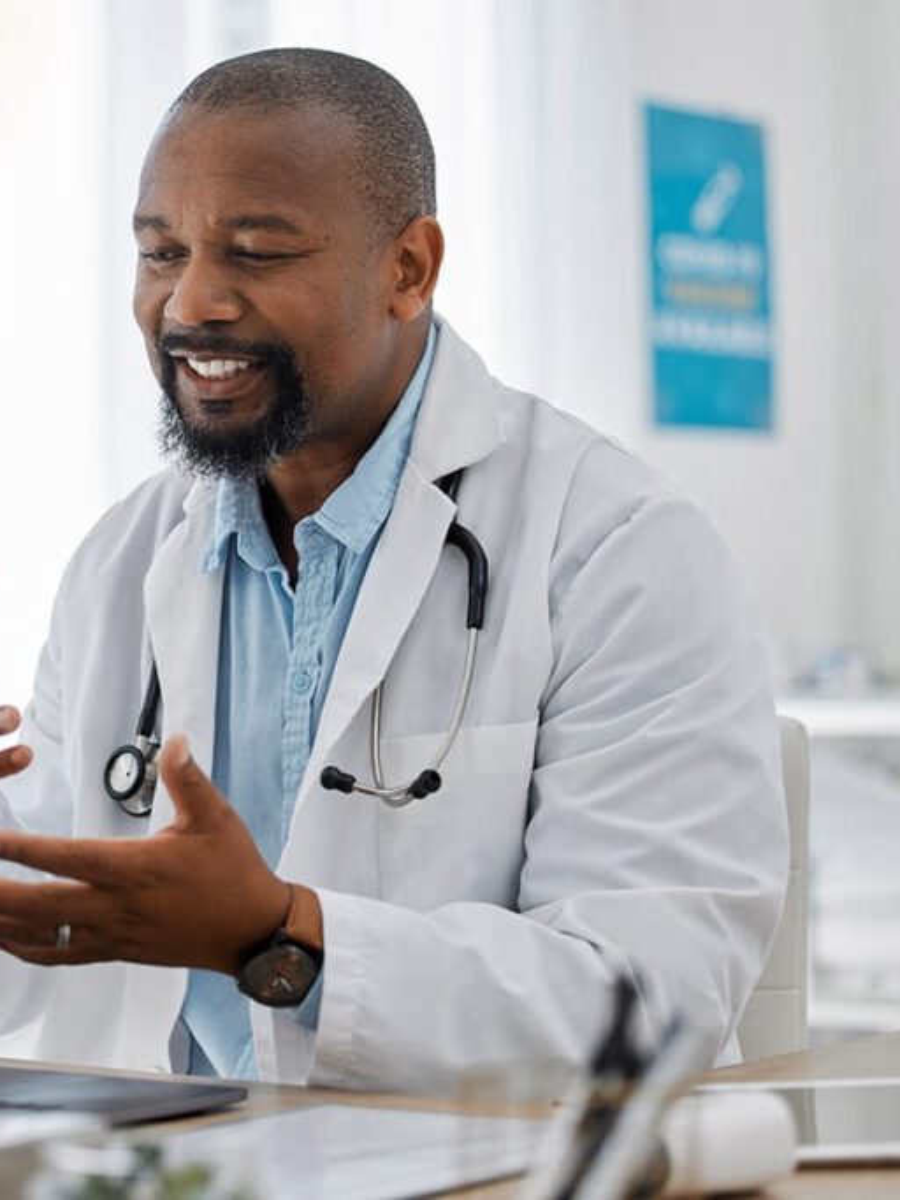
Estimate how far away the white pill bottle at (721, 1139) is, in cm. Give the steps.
Edge pixels: (664, 1145), (797, 1145)
Real size ~ 5.6 cm
Size in the image = 797 - 664 = 133 px
Focal length ~ 2370 px
Depth = focal length * real size / size in the image = 2370 * 5.6 / 133 = 99.8 cm
